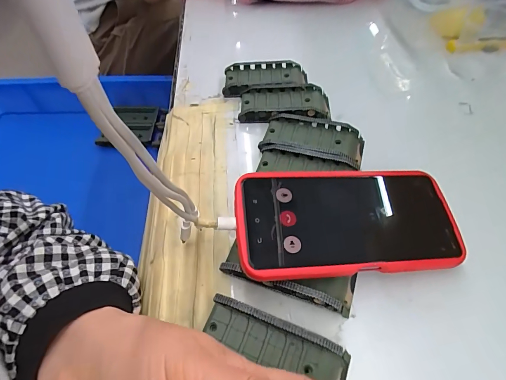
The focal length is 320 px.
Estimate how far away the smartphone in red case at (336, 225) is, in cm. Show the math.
Endpoints: (235, 228), (452, 214)
Physical size ~ 16.4 cm
Size in the image = sqrt((452 - 235)**2 + (228 - 214)**2) = 217 px
Depth = focal length * physical size / size in the image = 320 * 16.4 / 217 = 24.2 cm
